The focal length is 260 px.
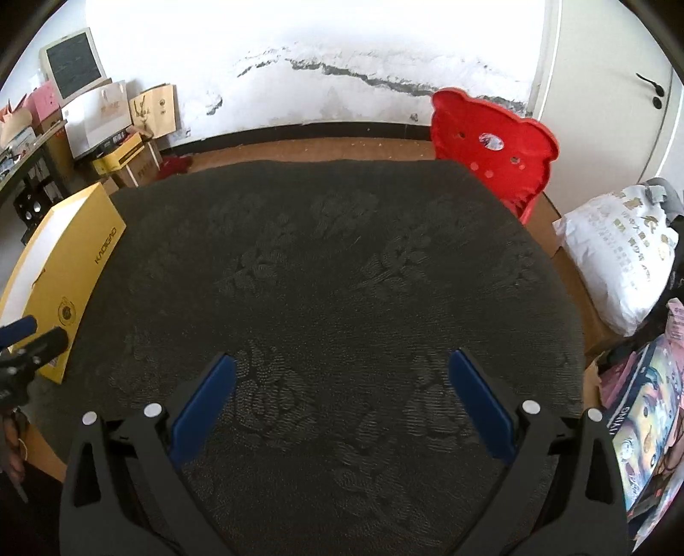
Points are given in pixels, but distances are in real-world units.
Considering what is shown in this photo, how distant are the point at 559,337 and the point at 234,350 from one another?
1.166 ft

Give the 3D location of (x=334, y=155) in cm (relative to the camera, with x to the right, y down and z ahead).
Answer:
(-4.8, -67.2, 130.1)

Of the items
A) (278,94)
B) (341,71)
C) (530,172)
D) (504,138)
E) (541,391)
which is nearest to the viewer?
(541,391)

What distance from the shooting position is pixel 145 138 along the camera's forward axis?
3.408 feet

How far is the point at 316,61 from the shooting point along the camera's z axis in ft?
3.437

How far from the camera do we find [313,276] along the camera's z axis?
0.280m

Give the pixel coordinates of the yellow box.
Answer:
(72, 291)

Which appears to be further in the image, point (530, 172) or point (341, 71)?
point (341, 71)

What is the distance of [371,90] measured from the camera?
1192 millimetres

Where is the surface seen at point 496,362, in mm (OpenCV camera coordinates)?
(148, 80, 215)

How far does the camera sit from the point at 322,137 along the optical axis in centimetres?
143.2

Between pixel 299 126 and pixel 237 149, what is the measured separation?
423 millimetres

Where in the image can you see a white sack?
[615, 256]

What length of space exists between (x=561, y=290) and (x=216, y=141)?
1863 mm

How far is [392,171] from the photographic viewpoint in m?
0.405

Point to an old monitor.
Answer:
[75, 64]

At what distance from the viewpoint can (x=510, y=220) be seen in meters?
0.335

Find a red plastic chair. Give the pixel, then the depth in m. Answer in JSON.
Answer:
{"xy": [491, 149], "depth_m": 0.486}

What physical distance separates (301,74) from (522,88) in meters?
1.349

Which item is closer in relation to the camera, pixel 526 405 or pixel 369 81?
pixel 526 405

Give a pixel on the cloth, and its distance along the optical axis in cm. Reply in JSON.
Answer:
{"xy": [342, 256], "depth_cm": 29.5}

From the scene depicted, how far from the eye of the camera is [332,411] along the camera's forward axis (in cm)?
19.9
